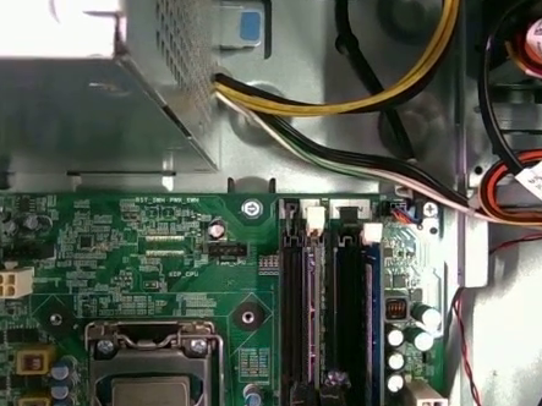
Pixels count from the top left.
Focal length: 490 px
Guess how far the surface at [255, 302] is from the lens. 19.5 cm
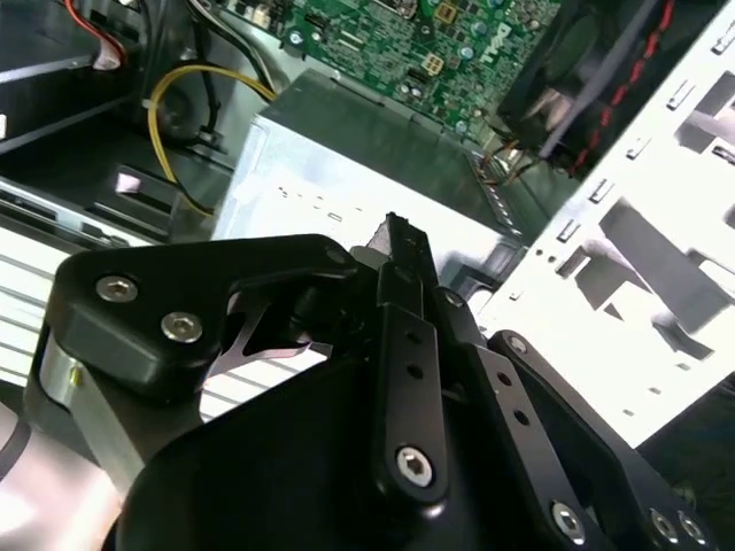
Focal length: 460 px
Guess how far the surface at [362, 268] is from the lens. 12.8 cm
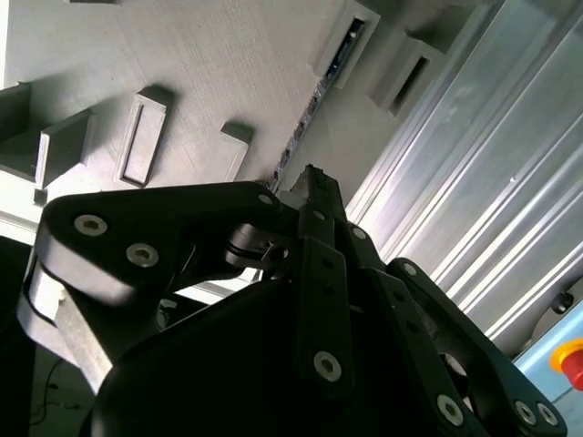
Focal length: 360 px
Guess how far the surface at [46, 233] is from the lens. 7.1 cm
